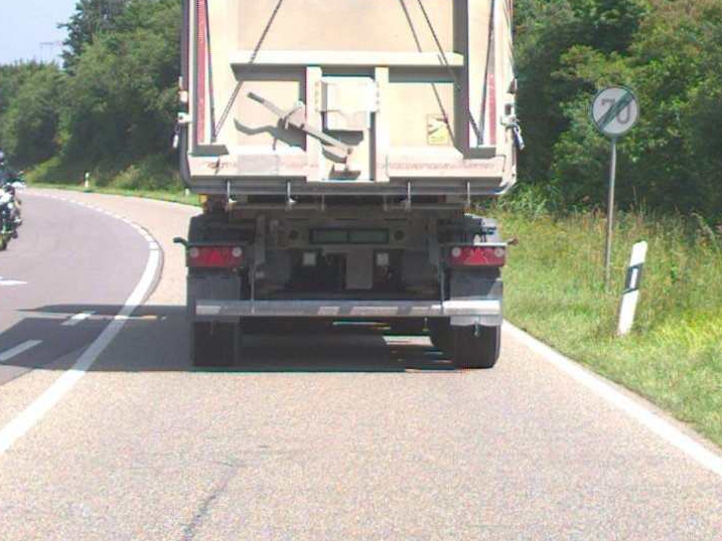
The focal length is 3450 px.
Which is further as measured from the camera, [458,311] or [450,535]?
[458,311]

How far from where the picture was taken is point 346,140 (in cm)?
2538

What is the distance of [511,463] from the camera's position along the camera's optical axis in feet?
60.8

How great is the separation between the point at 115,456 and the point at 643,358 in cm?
1006

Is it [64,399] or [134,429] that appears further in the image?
[64,399]

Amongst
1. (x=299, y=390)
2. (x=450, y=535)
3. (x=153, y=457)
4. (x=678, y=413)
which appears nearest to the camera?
(x=450, y=535)

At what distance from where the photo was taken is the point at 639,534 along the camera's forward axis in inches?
588

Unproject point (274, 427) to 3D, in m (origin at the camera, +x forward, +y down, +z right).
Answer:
(20.78, 0.94, -0.52)

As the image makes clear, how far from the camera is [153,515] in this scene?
1560cm

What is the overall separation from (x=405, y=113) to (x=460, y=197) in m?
0.75

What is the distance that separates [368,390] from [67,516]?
31.7 ft

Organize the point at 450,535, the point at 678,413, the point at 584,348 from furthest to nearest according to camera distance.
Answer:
the point at 584,348 > the point at 678,413 > the point at 450,535

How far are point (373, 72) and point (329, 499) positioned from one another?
9490 mm

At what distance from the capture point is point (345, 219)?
85.5 ft

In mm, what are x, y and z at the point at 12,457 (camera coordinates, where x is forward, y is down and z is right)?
(18865, 1009, -1894)

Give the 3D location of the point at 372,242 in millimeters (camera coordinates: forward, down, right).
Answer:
(26258, -206, 86)

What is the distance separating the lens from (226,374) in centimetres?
2661

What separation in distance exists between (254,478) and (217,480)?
232 millimetres

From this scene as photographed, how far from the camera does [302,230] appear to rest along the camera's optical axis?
26.1 metres

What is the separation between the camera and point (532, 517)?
15.6 m

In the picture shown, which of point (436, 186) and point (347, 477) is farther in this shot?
point (436, 186)

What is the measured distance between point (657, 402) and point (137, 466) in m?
6.35

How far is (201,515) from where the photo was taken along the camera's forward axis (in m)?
15.7
